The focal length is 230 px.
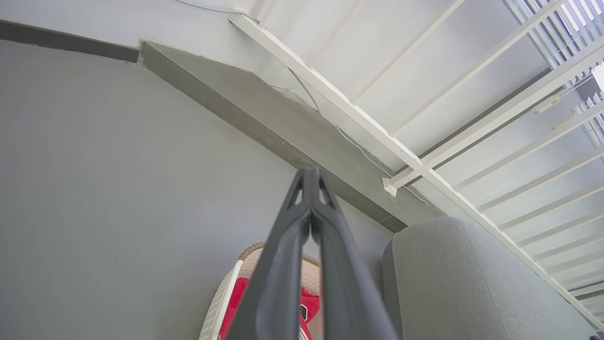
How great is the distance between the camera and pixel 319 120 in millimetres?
986

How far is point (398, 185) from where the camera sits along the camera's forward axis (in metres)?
0.971

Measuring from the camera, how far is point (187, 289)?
1.382 ft

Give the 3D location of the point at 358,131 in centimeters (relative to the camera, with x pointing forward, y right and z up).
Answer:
(105.2, 26.3, 13.9)

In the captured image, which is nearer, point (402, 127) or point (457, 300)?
point (457, 300)

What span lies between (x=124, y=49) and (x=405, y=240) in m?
0.968

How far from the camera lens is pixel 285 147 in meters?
0.772

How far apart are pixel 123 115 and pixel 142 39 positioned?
9.25 inches

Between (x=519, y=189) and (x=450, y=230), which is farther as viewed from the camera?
(x=519, y=189)

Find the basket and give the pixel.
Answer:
(221, 301)

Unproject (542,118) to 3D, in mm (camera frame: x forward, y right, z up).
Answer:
(815, 910, 164)

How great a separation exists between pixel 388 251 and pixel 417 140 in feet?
1.759

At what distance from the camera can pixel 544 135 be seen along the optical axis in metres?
0.839

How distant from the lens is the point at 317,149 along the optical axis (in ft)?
2.758

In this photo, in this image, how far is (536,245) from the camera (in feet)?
3.465

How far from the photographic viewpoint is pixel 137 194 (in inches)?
18.23

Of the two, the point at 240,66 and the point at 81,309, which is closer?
the point at 81,309

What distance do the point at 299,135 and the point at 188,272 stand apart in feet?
1.762
